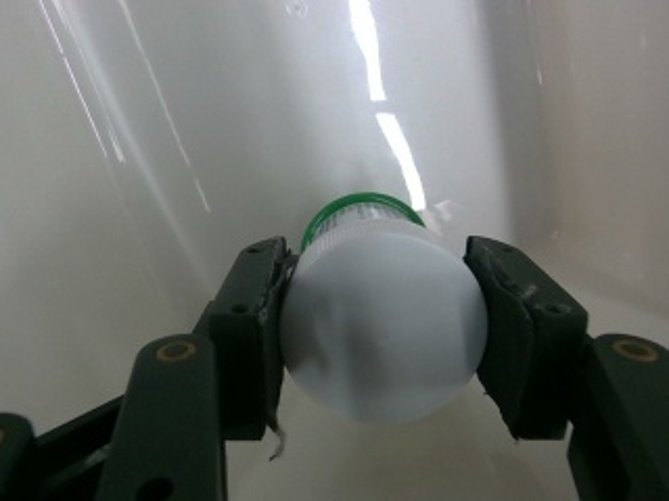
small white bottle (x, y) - <379, 337>
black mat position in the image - Black mat not found
